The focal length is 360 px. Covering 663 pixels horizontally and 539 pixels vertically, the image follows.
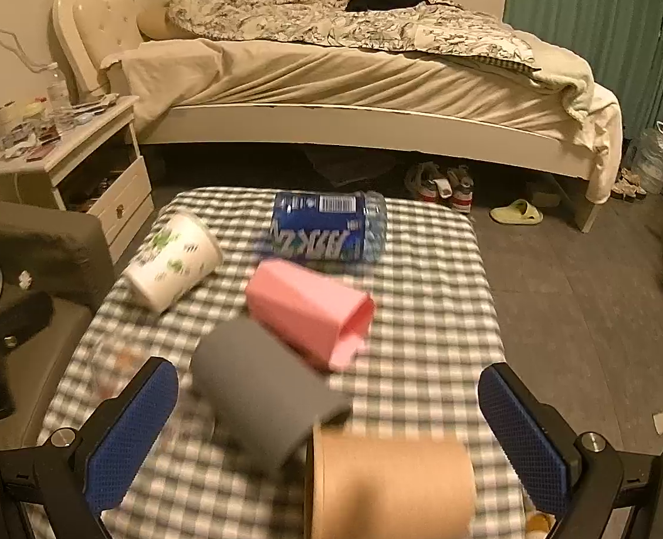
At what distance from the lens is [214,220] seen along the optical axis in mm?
430

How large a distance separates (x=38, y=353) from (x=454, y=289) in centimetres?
69.7

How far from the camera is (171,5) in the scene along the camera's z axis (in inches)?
44.26

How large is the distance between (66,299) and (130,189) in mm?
653

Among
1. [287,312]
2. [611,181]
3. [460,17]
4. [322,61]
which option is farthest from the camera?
[460,17]

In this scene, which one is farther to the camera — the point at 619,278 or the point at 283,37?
the point at 619,278

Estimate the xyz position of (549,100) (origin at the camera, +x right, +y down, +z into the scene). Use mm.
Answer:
(748, -571, 974)

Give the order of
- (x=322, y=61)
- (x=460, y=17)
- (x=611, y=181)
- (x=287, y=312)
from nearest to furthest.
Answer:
(x=287, y=312)
(x=322, y=61)
(x=611, y=181)
(x=460, y=17)

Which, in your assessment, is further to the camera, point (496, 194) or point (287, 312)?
point (496, 194)

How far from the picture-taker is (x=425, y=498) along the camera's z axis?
0.510ft

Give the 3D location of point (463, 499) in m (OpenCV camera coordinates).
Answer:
(0.071, 0.124, 0.157)

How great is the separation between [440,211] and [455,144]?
0.805 m

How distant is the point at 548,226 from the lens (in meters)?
1.332

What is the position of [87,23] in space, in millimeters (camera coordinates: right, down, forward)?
(-912, -906, 880)

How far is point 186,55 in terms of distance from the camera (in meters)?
1.014

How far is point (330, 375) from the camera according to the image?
292 millimetres

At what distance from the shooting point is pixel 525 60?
87.9 centimetres

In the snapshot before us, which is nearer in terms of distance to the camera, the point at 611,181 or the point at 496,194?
the point at 611,181

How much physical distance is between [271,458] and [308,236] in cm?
21.1

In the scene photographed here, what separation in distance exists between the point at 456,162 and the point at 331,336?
1.330 meters

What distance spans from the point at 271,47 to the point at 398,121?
48.8 cm

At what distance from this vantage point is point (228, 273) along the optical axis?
36.9 centimetres

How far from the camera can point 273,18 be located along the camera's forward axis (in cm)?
110.7
